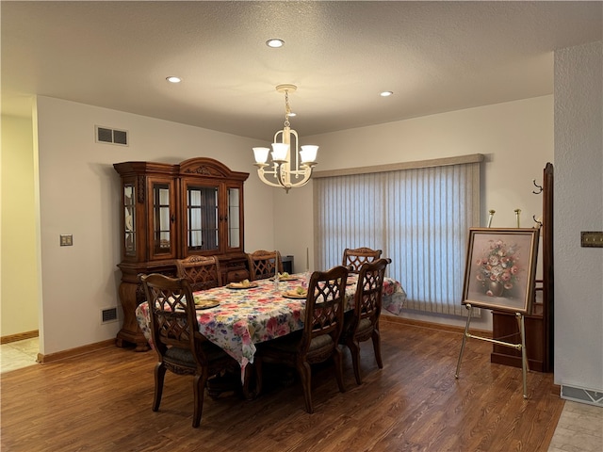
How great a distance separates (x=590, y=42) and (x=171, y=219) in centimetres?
402

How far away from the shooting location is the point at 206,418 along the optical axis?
279 centimetres

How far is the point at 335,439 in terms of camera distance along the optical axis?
2.50 metres

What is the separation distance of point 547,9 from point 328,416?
2831mm

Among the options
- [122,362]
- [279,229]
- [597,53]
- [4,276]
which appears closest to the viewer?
[597,53]

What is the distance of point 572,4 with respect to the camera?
2355 mm

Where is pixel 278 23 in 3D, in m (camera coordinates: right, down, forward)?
(-0.14, -1.22, 2.52)

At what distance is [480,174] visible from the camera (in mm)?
4586

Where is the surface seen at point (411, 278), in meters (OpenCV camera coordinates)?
(1.34, 0.64, 5.13)

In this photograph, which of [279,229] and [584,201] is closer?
[584,201]

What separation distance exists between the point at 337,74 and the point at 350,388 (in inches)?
99.1

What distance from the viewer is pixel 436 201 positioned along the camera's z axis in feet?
16.0

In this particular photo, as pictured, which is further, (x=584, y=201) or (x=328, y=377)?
(x=328, y=377)

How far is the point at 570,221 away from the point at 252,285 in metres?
2.51

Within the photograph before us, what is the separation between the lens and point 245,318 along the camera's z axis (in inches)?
102

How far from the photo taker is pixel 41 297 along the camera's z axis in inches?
158

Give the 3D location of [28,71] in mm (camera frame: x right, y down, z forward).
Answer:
(-2145, -1219, 3297)

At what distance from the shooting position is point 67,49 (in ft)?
9.39

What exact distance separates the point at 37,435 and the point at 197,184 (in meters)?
2.90

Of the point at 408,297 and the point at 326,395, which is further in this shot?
the point at 408,297

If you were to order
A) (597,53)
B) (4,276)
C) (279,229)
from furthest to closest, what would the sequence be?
(279,229) → (4,276) → (597,53)

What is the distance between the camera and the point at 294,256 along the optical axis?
6309mm

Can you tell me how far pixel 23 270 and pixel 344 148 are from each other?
422cm
